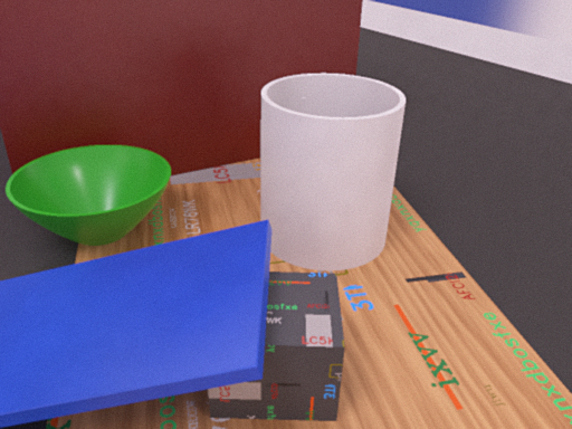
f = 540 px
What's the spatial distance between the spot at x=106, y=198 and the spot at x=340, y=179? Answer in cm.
Roughly 17.2 centimetres
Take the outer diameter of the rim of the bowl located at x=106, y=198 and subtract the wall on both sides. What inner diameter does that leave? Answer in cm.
Roughly 9.2 centimetres
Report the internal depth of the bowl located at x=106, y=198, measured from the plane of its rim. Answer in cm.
Roughly 3.6 centimetres
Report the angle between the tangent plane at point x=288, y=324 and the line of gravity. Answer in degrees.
Roughly 90°
